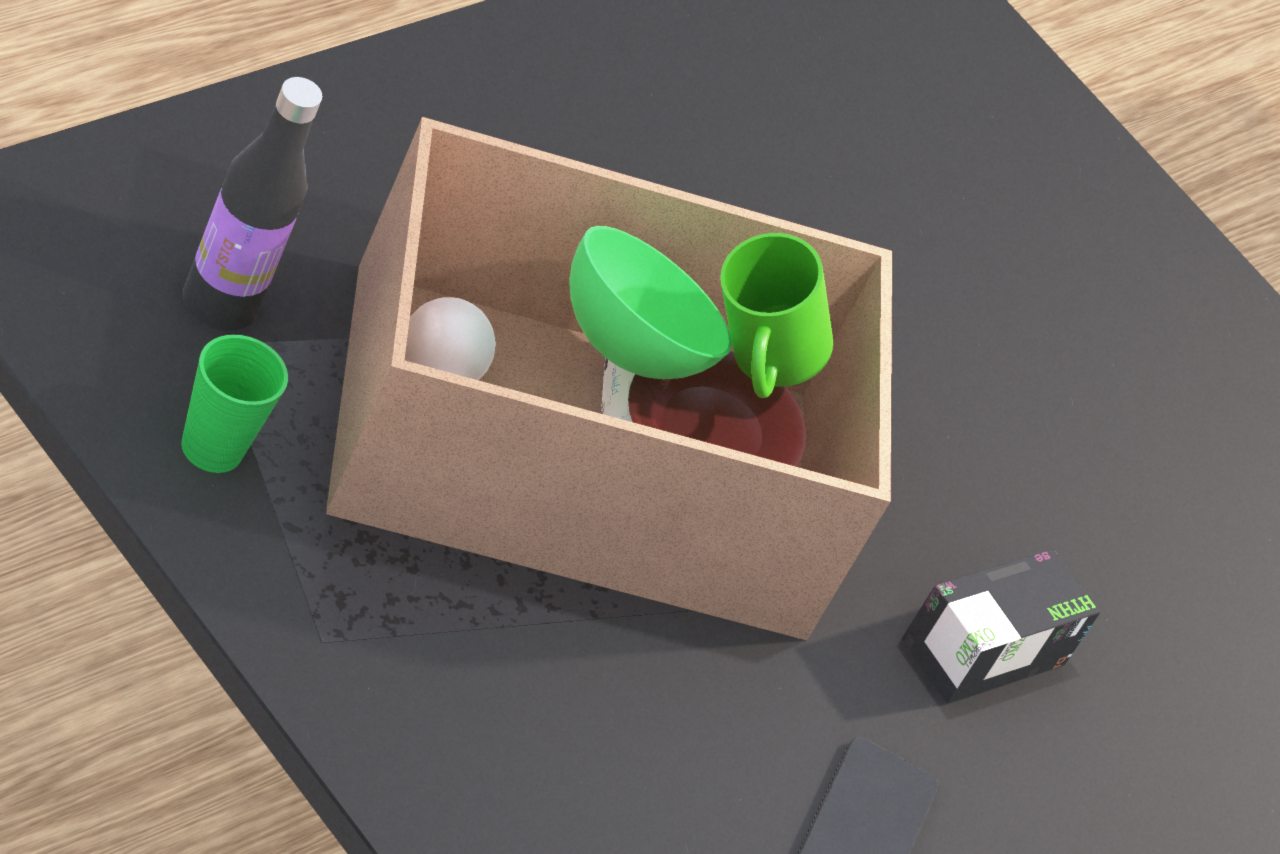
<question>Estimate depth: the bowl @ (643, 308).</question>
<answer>Maybe 3.08 m.</answer>
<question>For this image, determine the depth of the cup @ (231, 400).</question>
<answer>The cup @ (231, 400) sits about 2.89 m away.</answer>
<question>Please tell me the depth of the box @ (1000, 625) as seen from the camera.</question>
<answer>Its depth is about 3.04 m.</answer>
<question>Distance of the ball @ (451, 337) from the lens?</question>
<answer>About 3.04 m.</answer>
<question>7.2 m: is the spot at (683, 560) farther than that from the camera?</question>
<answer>nope</answer>
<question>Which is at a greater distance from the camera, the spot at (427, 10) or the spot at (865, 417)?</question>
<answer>I'd go with the spot at (427, 10).</answer>
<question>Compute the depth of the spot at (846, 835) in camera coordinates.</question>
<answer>Maybe 2.93 m.</answer>
